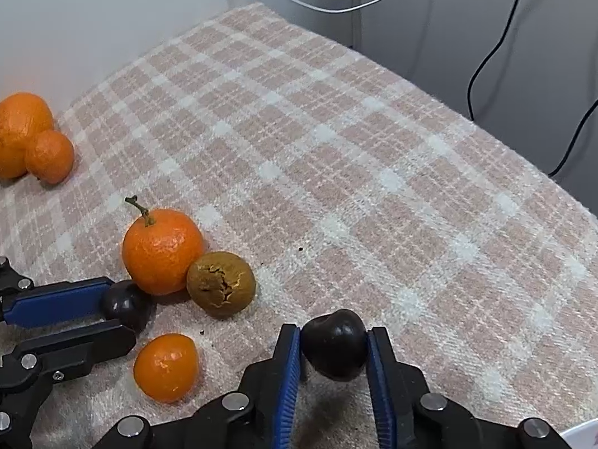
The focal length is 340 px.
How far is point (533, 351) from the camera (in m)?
0.12
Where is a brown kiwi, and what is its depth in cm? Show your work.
Location: (222, 284)
Opposite edges: (197, 259), (245, 307)
Apparent span = sqrt((245 - 197)^2 + (307 - 259)^2) = 68 px
True span ≈ 2.6 cm
Distance = focal length * true span / apparent span = 340 * 2.6 / 68 = 13.0 cm
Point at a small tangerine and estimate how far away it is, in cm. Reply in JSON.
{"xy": [166, 365], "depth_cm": 11.0}
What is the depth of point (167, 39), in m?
0.26
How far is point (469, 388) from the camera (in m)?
0.12
